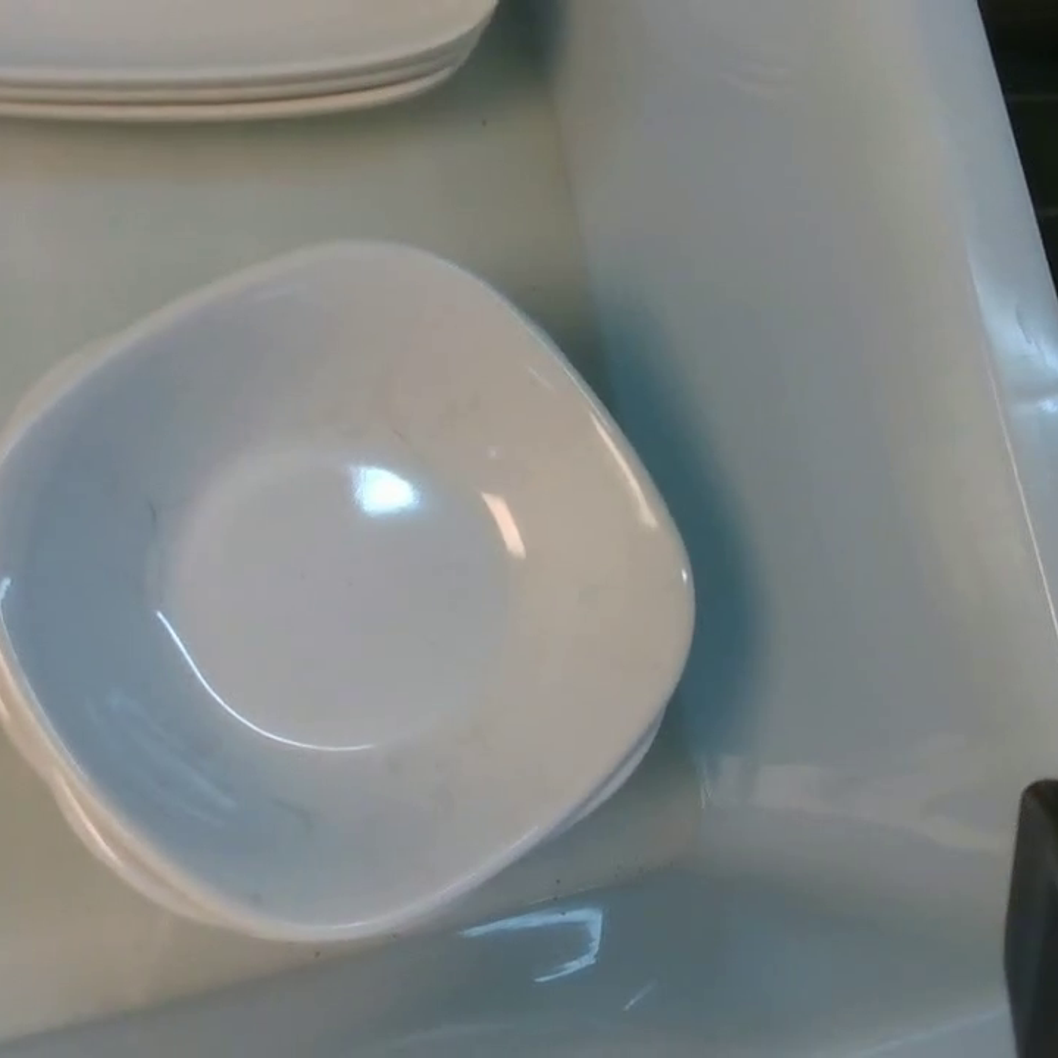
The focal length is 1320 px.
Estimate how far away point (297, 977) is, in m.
0.30
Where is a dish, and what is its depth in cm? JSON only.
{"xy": [326, 457], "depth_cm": 28.8}
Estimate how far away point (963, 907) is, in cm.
24.4
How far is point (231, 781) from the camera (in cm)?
26.2
